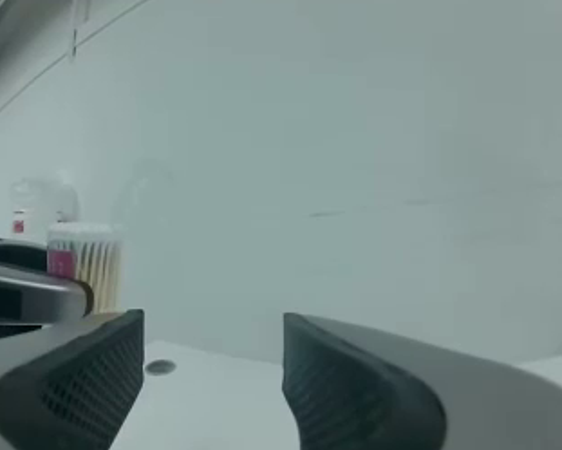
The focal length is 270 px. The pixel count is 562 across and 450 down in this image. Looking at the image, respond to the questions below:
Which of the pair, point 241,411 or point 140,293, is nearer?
point 241,411

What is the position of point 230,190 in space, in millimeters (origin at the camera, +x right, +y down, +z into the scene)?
(-160, -108, 859)

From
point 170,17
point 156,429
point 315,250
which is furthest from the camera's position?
point 170,17

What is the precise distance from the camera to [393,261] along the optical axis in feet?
2.432

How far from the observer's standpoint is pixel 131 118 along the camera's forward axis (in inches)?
38.06

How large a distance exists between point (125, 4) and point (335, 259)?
1.519 m

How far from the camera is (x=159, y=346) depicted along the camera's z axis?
0.634 m

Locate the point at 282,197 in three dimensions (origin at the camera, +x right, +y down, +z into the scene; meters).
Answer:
(0.006, -0.079, 0.814)

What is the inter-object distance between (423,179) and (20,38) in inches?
114.97

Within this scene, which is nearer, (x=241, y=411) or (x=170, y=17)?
(x=241, y=411)

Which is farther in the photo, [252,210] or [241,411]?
[252,210]

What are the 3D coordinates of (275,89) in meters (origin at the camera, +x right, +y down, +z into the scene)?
(-0.005, -0.423, 0.796)

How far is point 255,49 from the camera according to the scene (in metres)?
0.803

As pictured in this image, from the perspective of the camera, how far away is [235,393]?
1.566 feet

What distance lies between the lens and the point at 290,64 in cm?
77.8

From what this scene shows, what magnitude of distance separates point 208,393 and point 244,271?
42.3 cm

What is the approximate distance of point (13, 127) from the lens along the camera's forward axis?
1306mm

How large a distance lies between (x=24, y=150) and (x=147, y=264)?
52.63 inches

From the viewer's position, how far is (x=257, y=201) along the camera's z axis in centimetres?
83.5

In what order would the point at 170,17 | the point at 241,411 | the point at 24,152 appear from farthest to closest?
the point at 24,152, the point at 170,17, the point at 241,411

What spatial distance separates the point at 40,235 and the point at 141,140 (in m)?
0.690

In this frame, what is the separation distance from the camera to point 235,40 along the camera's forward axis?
2.686 ft

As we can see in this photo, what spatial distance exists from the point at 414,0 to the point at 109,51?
1.334m
